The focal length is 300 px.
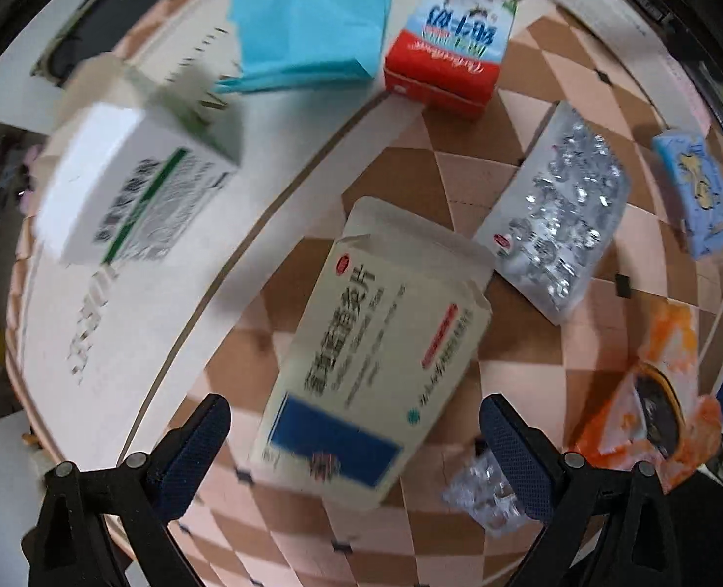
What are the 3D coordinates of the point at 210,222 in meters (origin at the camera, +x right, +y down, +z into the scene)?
(-0.083, -0.040, 0.147)

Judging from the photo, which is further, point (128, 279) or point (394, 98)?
point (128, 279)

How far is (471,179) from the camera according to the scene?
0.431ft

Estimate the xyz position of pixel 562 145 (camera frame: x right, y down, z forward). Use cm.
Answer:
(10.8, -8.1, 12.1)

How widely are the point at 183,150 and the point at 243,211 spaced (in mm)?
47

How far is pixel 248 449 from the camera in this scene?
0.153 meters

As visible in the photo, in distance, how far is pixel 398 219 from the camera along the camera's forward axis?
0.136m

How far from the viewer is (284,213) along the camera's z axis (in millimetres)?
142

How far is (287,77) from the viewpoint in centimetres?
12.5

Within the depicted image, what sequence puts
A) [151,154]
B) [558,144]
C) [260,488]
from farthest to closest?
1. [260,488]
2. [558,144]
3. [151,154]

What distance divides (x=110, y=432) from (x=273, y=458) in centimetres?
18.2

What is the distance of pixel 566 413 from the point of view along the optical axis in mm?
131

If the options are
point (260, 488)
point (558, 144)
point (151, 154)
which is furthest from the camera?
point (260, 488)

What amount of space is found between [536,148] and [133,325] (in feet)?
0.865

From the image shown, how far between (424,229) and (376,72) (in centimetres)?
9.1

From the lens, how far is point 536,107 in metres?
0.124

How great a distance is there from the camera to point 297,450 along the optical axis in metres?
0.128

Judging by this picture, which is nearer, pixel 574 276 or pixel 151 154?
pixel 151 154

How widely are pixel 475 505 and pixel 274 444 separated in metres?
0.125

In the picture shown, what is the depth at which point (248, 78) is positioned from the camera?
0.125 m

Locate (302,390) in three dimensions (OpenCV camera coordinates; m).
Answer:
(-0.025, 0.042, 0.124)

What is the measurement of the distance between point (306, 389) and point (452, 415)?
0.244 feet
